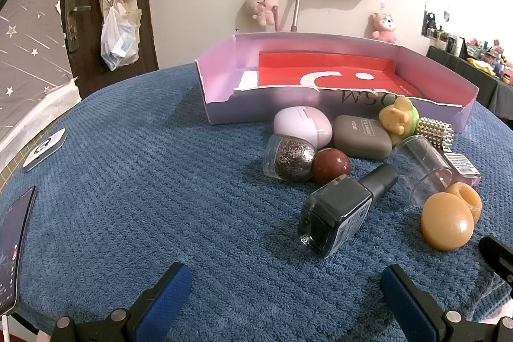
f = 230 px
Q1. Which is closer: the low purple box, the brown-red ball? Answer in JSON.
A1. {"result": "brown-red ball"}

Q2. Ranking the glitter jar and the green-yellow toy by distance from the camera, which comes out farther? Answer in JSON.
A2. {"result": "green-yellow toy"}

Q3. Confirm or deny: the glitter jar is wider than 2 centimetres. Answer in JSON.
A3. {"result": true}

Q4. Which has the larger depth value, the grey case at <361, 137> or the dark nail polish bottle? Answer in JSON.
A4. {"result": "grey case"}

